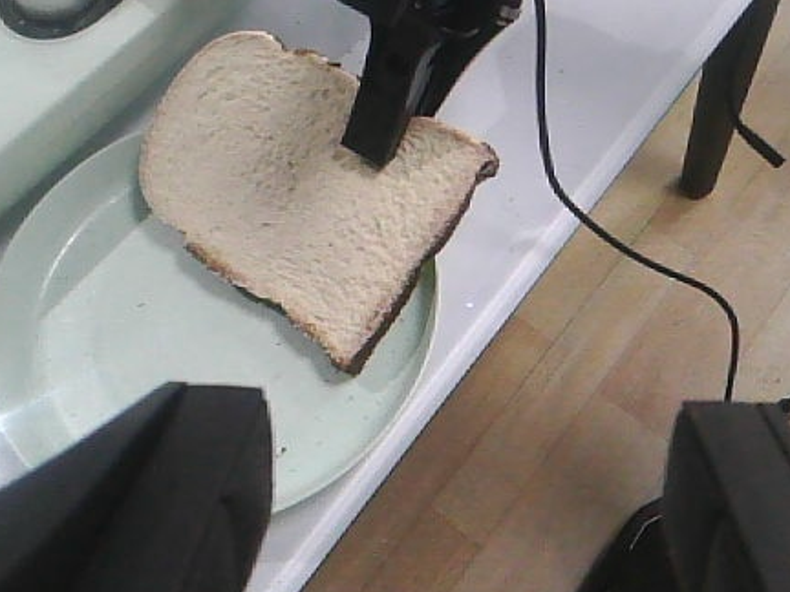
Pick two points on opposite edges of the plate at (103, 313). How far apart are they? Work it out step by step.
Real size ≈ 17.5 cm
Edges: (0, 263), (383, 432)
Size in the image = √((383 − 0)² + (432 − 263)²) = 419 px
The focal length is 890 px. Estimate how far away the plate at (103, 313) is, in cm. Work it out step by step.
Distance from the camera = focal length × real size / size in the image = 890 × 17.5 / 419 = 37.2 cm
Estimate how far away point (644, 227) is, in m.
1.267
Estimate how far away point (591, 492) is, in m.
1.109
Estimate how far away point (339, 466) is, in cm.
34.7
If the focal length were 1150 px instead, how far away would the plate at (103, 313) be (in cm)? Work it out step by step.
Distance from the camera = focal length × real size / size in the image = 1150 × 17.5 / 419 = 48.0 cm
